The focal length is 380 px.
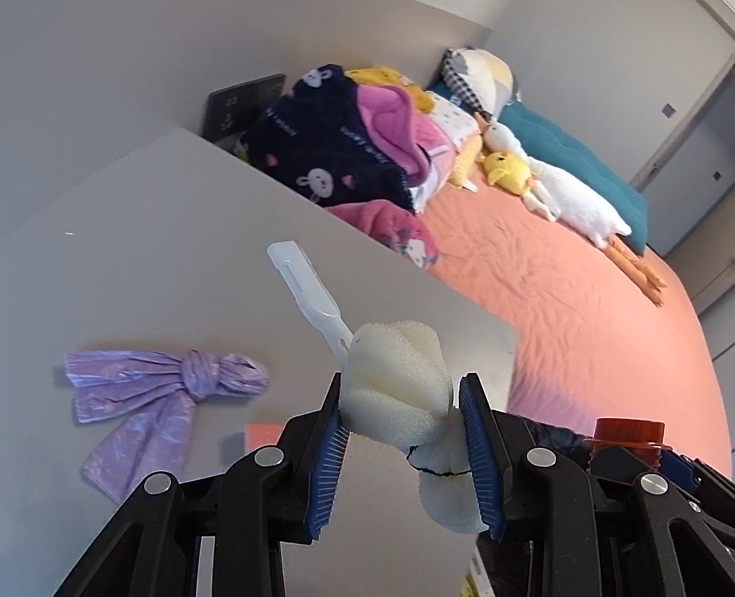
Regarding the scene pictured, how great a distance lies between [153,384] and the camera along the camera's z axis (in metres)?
0.22

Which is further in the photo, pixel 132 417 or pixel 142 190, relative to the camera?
pixel 142 190

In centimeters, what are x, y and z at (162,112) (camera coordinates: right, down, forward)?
(-25.3, -22.1, 36.6)

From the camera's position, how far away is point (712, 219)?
7.003ft

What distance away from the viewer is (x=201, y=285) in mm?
297

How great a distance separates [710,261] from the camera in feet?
6.44

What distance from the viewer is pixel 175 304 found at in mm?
276

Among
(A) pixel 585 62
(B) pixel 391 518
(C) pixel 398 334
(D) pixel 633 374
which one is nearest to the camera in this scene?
(C) pixel 398 334

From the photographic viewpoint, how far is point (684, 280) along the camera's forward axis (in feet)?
7.25

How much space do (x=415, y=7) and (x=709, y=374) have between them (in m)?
1.89

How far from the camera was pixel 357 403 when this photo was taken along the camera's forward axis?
0.10m

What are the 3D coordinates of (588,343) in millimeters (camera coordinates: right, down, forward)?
(640, 130, 957)

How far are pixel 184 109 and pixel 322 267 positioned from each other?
0.29 metres

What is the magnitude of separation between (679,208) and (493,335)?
14.167ft

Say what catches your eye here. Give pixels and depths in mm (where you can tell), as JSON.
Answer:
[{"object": "orange sheet", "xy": [558, 310], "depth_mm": 998}, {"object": "pink card", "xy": [263, 439]}, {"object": "white foam sponge brush", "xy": [393, 395], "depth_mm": 101}, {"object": "dark wall panel", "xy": [239, 101], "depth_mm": 483}, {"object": "grey table", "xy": [161, 255], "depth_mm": 298}, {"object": "knotted purple plastic bag", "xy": [161, 395], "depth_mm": 215}]

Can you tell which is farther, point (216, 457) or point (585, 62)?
point (585, 62)

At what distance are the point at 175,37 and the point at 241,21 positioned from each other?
108 mm

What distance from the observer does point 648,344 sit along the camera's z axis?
1091 millimetres
